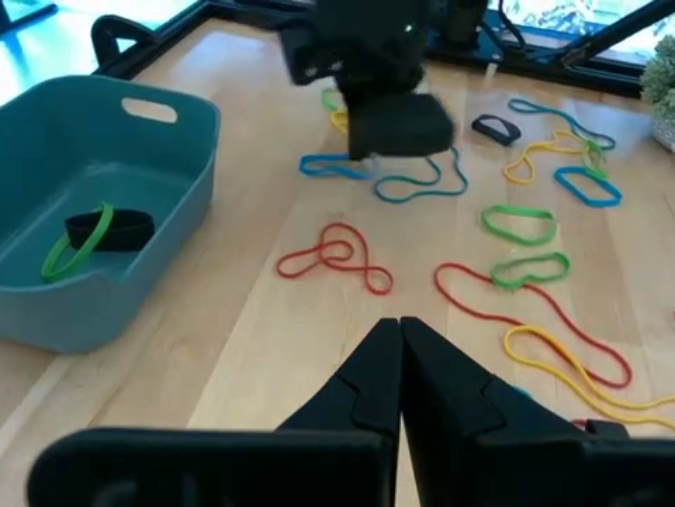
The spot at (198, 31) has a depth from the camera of 0.643 meters.
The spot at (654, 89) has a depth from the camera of 0.489 meters.
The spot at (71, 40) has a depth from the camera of 2.516 meters.
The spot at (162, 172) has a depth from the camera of 0.399 meters.
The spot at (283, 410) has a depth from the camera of 0.268 meters.
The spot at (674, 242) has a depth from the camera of 0.411 meters.
